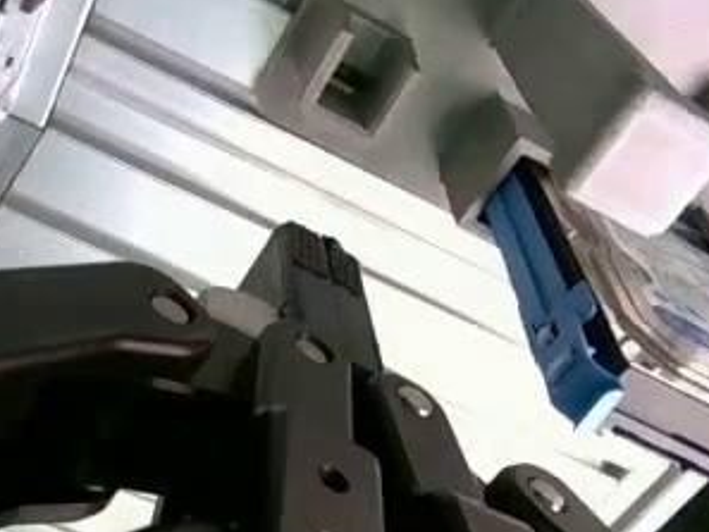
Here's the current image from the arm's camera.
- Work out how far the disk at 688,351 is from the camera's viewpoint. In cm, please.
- 25.5 cm
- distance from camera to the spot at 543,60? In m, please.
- 0.284 m
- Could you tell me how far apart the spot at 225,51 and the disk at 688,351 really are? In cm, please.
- 19.2 cm
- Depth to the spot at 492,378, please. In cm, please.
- 42.5 cm
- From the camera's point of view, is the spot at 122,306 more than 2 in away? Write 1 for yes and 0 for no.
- 1
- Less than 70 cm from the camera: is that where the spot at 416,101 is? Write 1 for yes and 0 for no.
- 1
